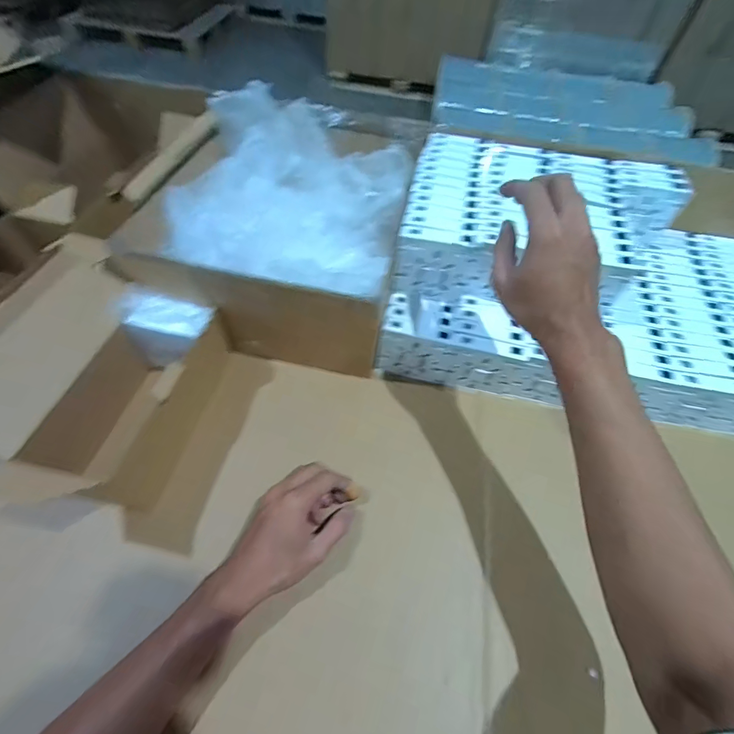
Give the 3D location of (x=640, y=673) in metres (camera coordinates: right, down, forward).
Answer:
(0.182, 0.205, 0.254)

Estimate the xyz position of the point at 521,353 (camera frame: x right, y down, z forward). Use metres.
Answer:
(0.181, -0.016, 0.446)

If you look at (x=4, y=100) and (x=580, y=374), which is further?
(x=4, y=100)

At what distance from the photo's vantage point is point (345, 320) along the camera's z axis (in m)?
0.433

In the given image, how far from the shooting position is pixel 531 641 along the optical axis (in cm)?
36.1

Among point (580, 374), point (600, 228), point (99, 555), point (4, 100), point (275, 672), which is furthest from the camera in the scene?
point (4, 100)

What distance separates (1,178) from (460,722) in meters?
0.826

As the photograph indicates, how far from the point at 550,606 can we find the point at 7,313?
1.961ft

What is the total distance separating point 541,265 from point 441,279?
18.1cm

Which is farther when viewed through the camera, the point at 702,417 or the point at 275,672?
the point at 702,417

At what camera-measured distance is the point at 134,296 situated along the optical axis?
0.423 metres

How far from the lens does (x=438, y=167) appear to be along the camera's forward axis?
1.622 ft

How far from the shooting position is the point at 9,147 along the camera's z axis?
0.513 meters

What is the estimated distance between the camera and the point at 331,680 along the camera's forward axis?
1.152ft

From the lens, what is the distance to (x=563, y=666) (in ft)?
1.141

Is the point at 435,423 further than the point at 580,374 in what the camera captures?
Yes

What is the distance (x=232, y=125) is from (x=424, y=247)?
0.342 m

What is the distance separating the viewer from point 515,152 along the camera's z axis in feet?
1.731

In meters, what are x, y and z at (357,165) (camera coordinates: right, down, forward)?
(-0.013, -0.288, 0.544)

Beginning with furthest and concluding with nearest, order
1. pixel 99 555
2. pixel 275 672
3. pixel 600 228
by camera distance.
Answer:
pixel 600 228
pixel 99 555
pixel 275 672

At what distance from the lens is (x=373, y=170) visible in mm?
548

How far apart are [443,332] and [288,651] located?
362mm

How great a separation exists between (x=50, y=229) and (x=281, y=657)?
61.3 centimetres
